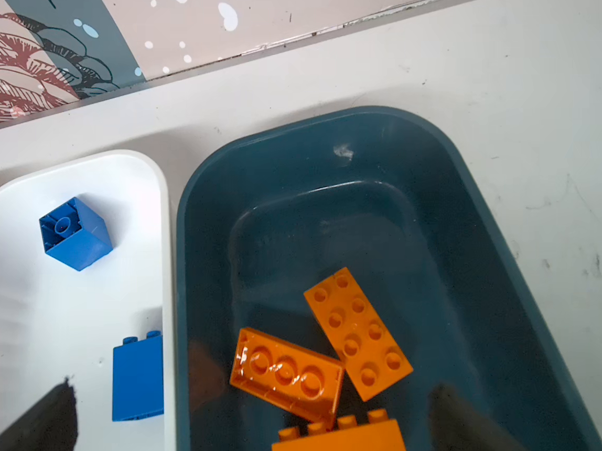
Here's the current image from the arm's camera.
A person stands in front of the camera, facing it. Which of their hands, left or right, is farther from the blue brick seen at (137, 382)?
left
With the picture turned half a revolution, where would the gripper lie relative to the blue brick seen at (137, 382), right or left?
left
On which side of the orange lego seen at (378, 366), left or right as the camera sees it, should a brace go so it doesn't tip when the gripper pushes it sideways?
right
